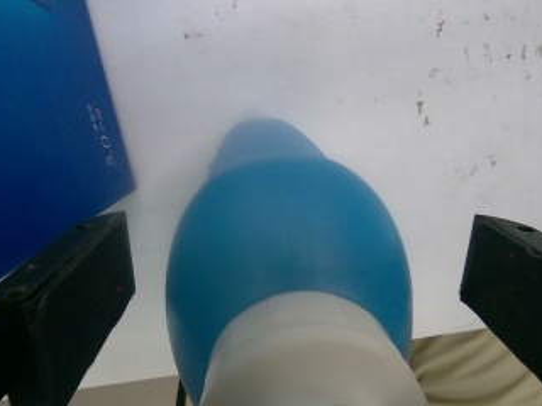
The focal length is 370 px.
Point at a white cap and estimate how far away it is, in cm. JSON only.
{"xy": [305, 352], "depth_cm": 4.7}
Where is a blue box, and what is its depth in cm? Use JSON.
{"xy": [16, 164], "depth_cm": 12.0}
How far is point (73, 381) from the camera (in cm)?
7.0
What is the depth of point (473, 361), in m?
0.401
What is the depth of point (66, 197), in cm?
14.8
